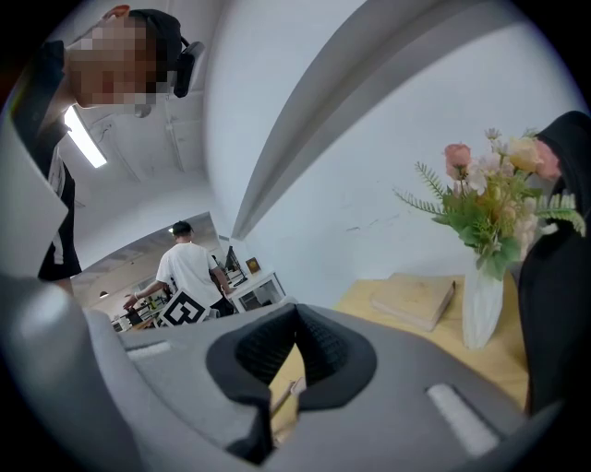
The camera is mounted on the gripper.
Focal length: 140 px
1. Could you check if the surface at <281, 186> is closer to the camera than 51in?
Yep.
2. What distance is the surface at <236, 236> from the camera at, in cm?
Roughly 251.5cm from the viewpoint.
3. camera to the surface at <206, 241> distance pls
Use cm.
I'd estimate 419.1cm.
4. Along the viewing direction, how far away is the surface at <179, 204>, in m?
Looks like 2.239m.
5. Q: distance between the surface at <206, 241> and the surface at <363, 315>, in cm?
roughly 496.2cm
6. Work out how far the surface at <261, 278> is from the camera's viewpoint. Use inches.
67.2in.
